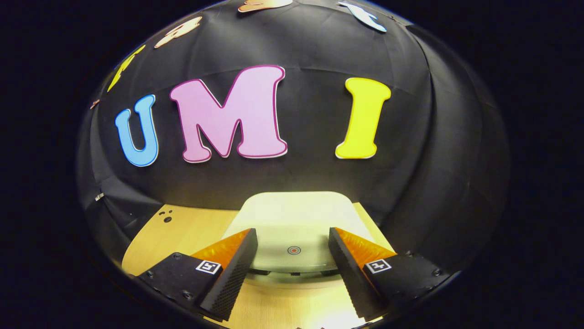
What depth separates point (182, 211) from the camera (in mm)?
601

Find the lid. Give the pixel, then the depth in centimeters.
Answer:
(296, 219), 21.6 centimeters

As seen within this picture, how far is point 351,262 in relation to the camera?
77mm

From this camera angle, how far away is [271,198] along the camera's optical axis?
0.912 ft

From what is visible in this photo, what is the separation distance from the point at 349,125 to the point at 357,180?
0.240 m

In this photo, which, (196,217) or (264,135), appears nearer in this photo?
(264,135)

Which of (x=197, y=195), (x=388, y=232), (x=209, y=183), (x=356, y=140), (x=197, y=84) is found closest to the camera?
(x=197, y=84)

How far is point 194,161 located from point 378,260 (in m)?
0.527

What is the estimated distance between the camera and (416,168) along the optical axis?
465 millimetres

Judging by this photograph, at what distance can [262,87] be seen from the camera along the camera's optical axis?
1.021 ft

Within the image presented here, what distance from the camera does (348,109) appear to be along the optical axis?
358 millimetres

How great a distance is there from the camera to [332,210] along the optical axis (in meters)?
0.236

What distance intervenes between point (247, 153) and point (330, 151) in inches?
9.70

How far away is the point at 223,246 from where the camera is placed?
10.2 cm

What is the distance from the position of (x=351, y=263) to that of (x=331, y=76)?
1.388ft

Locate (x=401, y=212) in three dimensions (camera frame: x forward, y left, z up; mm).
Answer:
(544, -544, -245)

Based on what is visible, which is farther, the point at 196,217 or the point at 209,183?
the point at 196,217

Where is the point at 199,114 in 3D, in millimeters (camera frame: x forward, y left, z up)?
(328, 260, 173)
